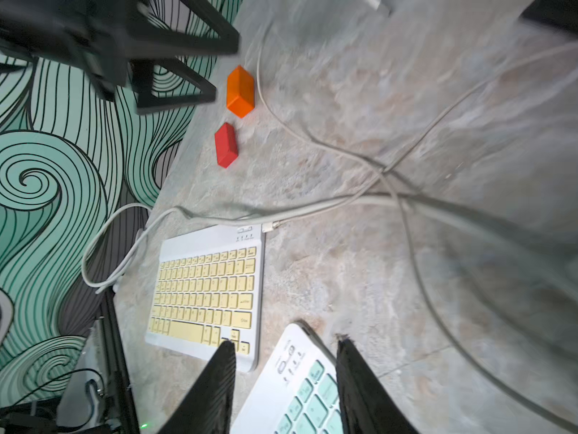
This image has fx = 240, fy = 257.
viewer distance to point (272, 197) (meters): 0.26
depth at point (120, 417) (meters): 0.34
distance from camera to the yellow keyboard located at (206, 289) (meters): 0.29
